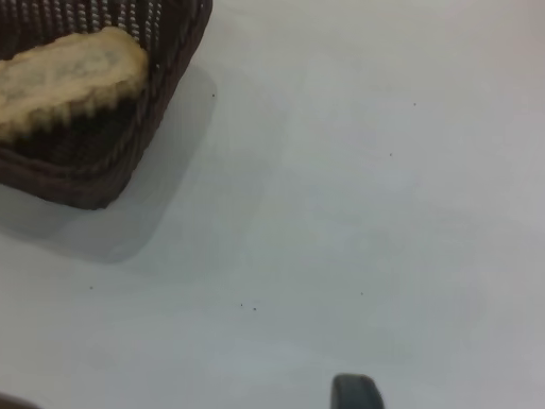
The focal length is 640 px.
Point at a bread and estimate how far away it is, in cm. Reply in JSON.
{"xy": [51, 80], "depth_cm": 45.6}
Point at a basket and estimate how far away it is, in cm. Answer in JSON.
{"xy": [115, 159], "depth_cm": 38.8}
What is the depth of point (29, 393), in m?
0.423
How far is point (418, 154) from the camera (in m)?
0.518
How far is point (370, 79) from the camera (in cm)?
55.1
